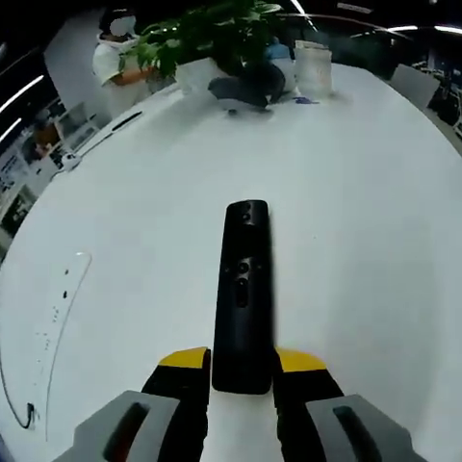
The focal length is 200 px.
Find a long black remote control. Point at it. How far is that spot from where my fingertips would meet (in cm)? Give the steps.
Where the fingertips would meet: pixel (240, 326), depth ≈ 12.4 cm
Long black remote control: pixel (243, 351), depth ≈ 10.6 cm
Forward = object depth − fingertip depth = 10.6 − 12.4 = -1.8 cm
Right of the fingertips ≈ 0.2 cm
Down from the fingertips ≈ 0.9 cm
Distance = √(forward² + right² + down²) = √((-1.8)² + 0.2² + 0.9²) = 2.0 cm
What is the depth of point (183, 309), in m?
0.150
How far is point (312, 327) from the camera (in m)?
0.128
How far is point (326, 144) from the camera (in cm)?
23.4
